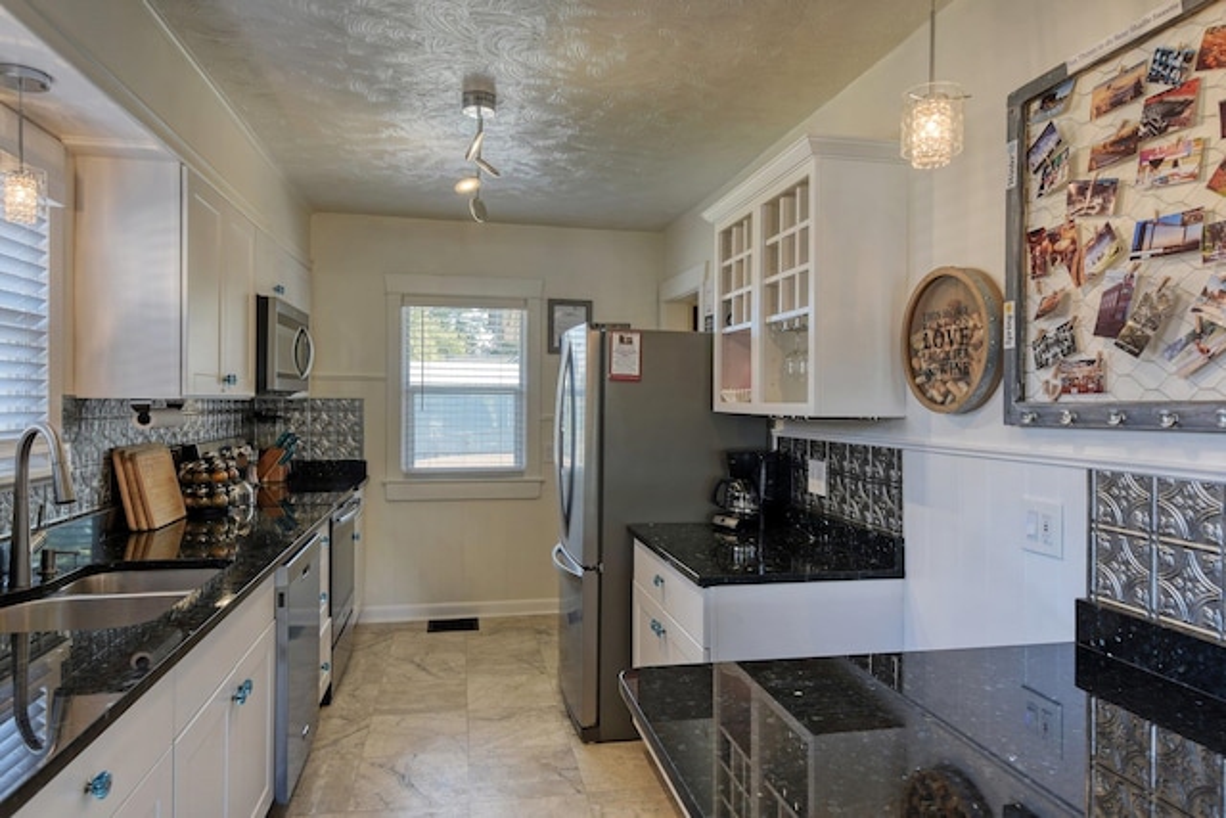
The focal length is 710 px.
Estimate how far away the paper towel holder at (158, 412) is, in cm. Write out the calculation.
Endpoints: (132, 415), (195, 412)
Real span ≈ 22.6 cm
Span in the image = √((195 - 132)² + (415 - 412)²) = 63 px
Depth = focal length · real span / span in the image = 710 · 22.6 / 63 = 254.7 cm
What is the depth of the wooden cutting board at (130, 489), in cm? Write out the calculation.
Endpoints: (120, 447), (138, 532)
Real span ≈ 28.7 cm
Span in the image = √((138 - 120)² + (532 - 447)²) = 87 px
Depth = focal length · real span / span in the image = 710 · 28.7 / 87 = 234.2 cm
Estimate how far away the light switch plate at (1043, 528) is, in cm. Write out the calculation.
Endpoints: (1043, 499), (1043, 555)
Real span ≈ 12.8 cm
Span in the image = 555 - 499 = 56 px
Depth = focal length · real span / span in the image = 710 · 12.8 / 56 = 162.3 cm
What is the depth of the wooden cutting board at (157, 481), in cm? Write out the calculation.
Endpoints: (147, 445), (165, 526)
Real span ≈ 29.2 cm
Span in the image = √((165 - 147)² + (526 - 445)²) = 83 px
Depth = focal length · real span / span in the image = 710 · 29.2 / 83 = 249.8 cm
